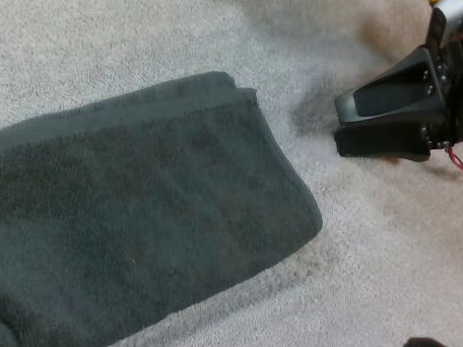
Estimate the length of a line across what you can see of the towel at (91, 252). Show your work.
Actual span ≈ 14.4 cm
Opposite edges: (50, 114), (118, 339)
Span in the image = sqrt((118 - 50)^2 + (339 - 114)^2) = 235 px
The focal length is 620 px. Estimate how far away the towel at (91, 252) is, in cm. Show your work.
Distance = focal length * actual span / span in the image = 620 * 14.4 / 235 = 38.0 cm
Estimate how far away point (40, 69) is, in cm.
38.8
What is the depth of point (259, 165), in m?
0.455
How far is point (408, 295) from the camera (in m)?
0.498
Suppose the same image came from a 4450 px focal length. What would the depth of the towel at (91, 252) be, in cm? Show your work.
Distance = focal length * actual span / span in the image = 4450 * 14.4 / 235 = 272.7 cm
